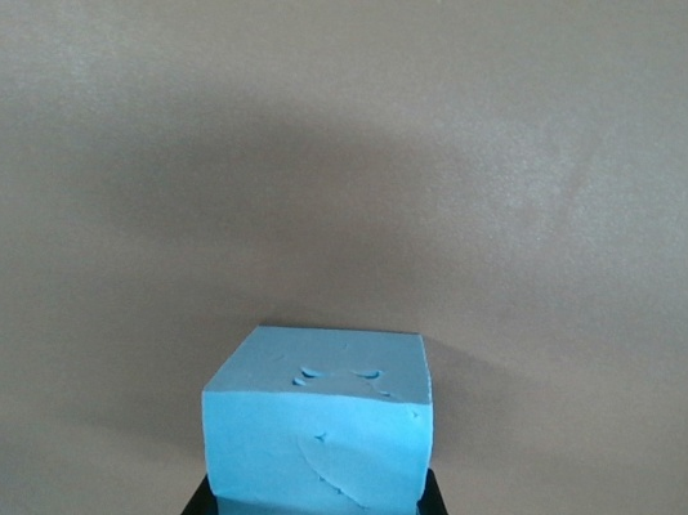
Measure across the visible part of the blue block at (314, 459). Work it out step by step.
Physical span: about 5.8 cm
Edges: (207, 453), (427, 466)
Apparent span = sqrt((427 - 207)^2 + (466 - 453)^2) = 220 px
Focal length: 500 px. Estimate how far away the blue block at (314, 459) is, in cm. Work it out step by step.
Distance from the camera = focal length * physical span / apparent span = 500 * 5.8 / 220 = 13.2 cm
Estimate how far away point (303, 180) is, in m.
0.167
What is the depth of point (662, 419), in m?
0.180
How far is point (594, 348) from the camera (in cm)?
17.5
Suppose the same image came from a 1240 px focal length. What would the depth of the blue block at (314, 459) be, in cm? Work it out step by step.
Distance from the camera = focal length * physical span / apparent span = 1240 * 5.8 / 220 = 32.7 cm
